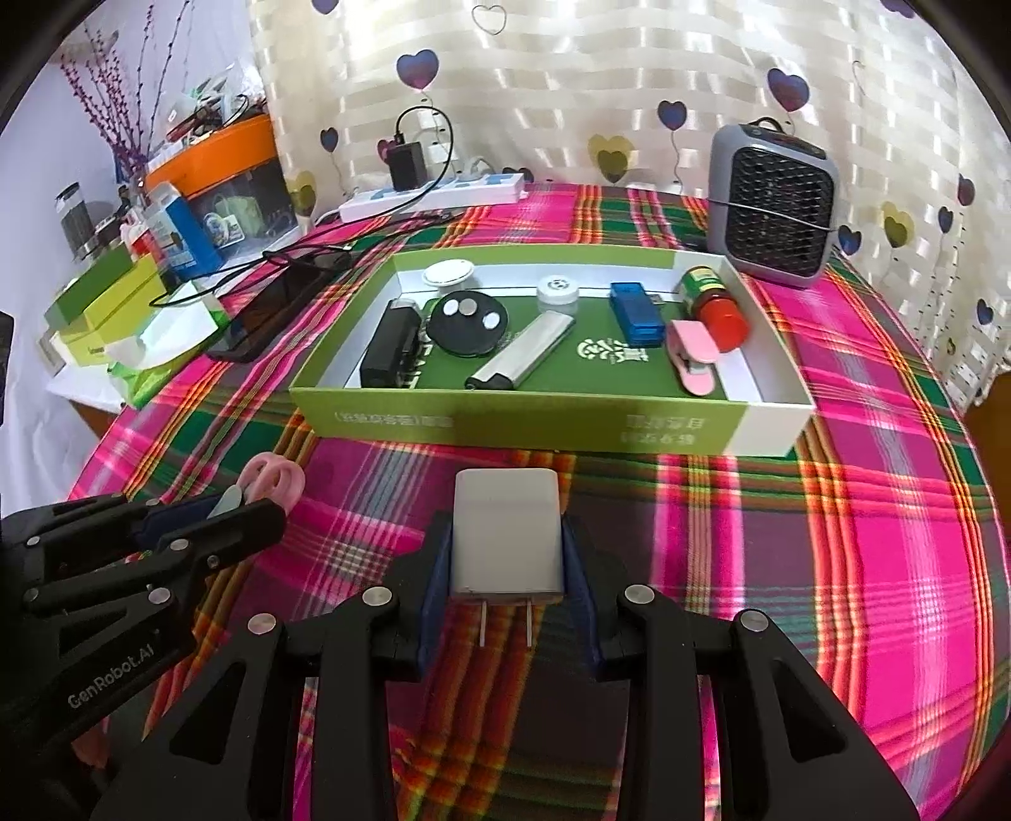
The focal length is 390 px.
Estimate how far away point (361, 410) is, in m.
0.17
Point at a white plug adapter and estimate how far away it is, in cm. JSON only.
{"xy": [507, 530], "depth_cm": 10.9}
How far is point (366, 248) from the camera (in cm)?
37.3
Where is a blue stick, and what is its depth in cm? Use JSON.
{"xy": [635, 309], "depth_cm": 21.3}
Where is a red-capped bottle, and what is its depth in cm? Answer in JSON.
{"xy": [714, 303], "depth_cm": 19.2}
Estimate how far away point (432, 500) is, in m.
0.16
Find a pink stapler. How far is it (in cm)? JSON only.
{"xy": [692, 353], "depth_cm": 17.0}
